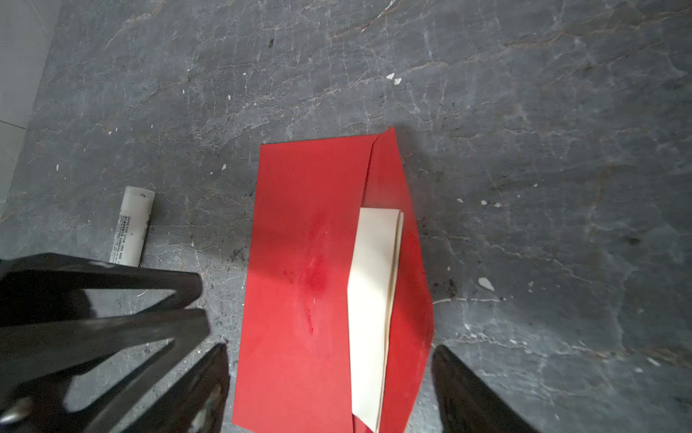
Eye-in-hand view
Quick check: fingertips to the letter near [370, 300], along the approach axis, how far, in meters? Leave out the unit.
0.062
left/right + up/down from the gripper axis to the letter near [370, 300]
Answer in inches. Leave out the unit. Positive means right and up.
1.1, -1.4
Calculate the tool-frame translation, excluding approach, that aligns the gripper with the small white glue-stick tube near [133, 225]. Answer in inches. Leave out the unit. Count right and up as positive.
-7.9, -1.3
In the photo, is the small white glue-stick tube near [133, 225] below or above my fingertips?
above
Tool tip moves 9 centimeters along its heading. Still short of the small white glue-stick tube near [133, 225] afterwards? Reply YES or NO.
YES
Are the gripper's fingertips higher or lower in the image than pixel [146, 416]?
higher
